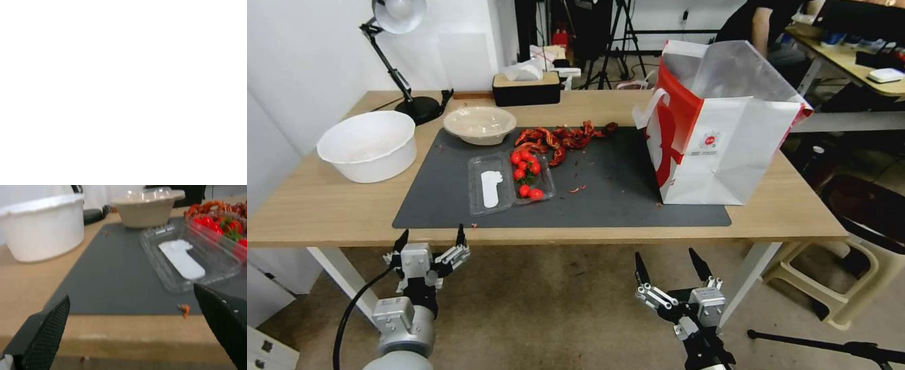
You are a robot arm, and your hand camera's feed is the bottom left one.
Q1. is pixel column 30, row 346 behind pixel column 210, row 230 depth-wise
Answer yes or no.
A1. No

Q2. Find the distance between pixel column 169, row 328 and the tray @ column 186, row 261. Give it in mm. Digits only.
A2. 125

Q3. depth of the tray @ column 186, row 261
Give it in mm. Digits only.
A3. 257

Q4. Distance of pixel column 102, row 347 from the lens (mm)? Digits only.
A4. 165

